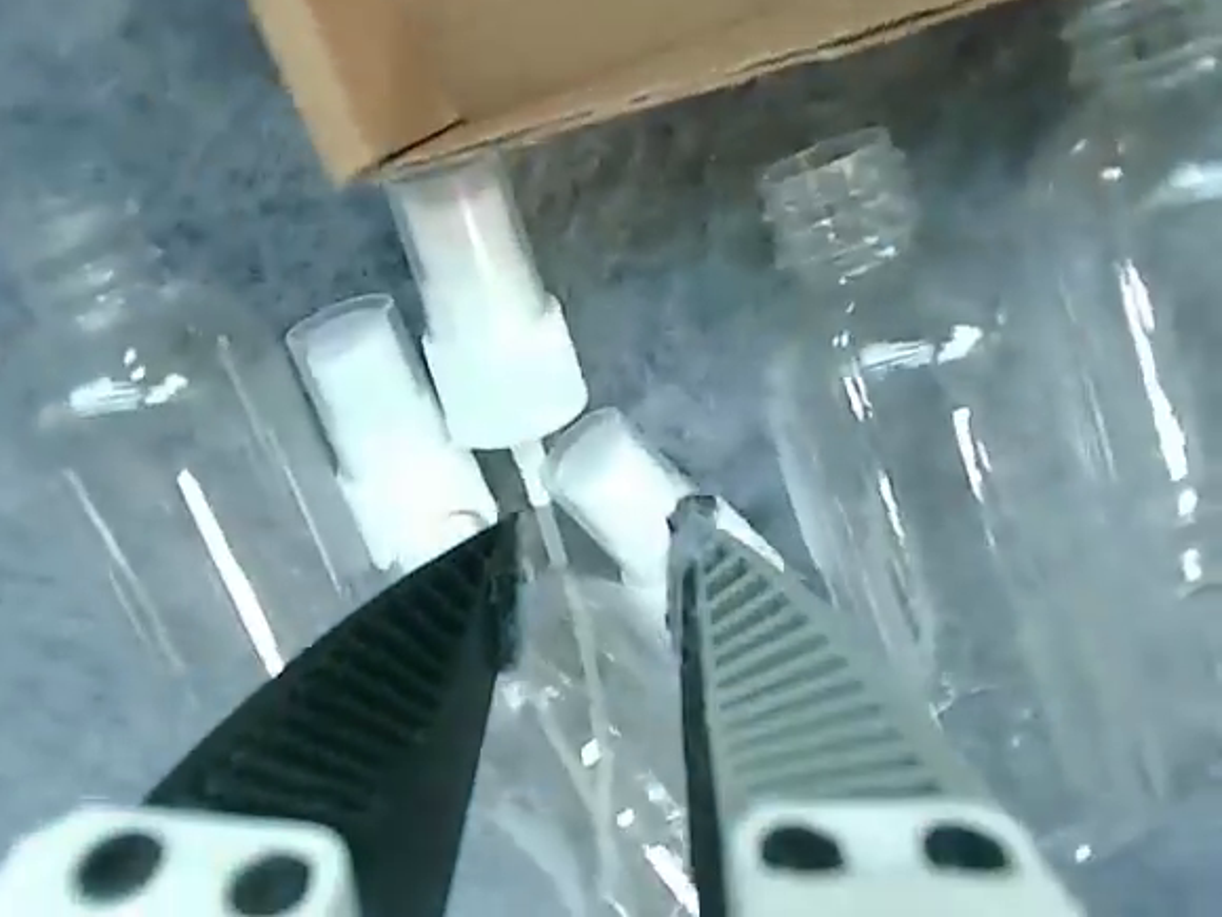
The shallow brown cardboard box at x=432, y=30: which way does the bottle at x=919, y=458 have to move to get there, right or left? Left.
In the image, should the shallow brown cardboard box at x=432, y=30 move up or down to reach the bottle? Down.
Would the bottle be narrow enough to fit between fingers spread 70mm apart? Yes.
